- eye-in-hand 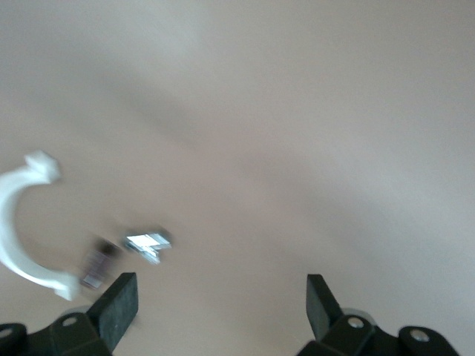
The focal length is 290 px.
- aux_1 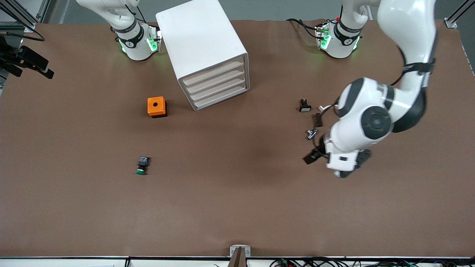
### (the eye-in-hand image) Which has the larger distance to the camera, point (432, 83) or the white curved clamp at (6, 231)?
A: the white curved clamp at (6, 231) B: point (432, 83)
A

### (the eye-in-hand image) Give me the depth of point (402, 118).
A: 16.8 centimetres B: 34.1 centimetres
B

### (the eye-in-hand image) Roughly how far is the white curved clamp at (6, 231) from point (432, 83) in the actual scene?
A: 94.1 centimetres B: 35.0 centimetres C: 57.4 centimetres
C

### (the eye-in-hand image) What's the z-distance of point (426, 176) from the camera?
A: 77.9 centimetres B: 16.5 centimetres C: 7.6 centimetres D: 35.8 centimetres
D

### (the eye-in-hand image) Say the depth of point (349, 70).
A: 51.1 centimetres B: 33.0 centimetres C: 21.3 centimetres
B

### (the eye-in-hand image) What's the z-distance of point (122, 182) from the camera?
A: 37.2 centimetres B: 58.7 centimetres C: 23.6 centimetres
A

